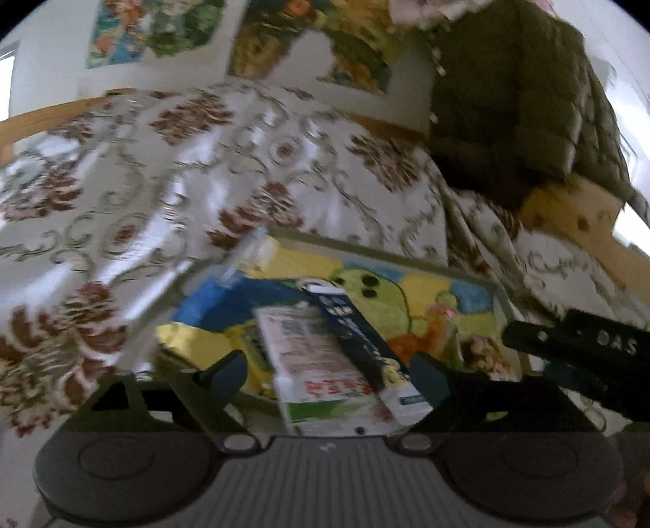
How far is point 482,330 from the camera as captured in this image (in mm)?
350

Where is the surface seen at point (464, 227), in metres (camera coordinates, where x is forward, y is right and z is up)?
(0.519, 0.252, 0.101)

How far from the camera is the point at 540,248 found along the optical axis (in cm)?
41.8

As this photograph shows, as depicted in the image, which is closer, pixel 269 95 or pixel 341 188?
pixel 341 188

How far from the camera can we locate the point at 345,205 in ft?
1.604

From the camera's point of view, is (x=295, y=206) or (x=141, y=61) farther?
(x=141, y=61)

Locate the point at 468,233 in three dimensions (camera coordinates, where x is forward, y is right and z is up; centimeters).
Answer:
(51.0, 25.5, 8.9)

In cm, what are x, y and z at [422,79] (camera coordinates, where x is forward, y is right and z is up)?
(84.7, 32.5, 70.7)

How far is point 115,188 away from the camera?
353 mm

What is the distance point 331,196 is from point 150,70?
2.736 ft

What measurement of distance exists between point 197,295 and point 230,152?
29.3cm

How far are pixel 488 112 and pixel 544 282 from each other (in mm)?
431

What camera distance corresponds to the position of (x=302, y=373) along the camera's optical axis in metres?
0.221

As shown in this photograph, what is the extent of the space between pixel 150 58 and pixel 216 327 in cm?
98.2

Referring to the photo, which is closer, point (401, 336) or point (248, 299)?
point (401, 336)

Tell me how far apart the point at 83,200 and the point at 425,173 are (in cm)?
69.1

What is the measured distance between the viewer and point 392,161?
56.2 centimetres

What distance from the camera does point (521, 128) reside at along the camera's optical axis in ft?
1.601

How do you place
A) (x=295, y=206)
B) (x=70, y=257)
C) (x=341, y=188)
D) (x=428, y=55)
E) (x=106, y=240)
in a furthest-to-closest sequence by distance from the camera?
(x=428, y=55) > (x=341, y=188) > (x=295, y=206) > (x=106, y=240) > (x=70, y=257)

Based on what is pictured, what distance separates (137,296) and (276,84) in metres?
0.844

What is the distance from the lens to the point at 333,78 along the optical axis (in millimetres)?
823

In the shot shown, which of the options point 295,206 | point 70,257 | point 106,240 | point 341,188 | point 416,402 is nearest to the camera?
point 416,402

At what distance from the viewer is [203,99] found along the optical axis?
0.501 metres
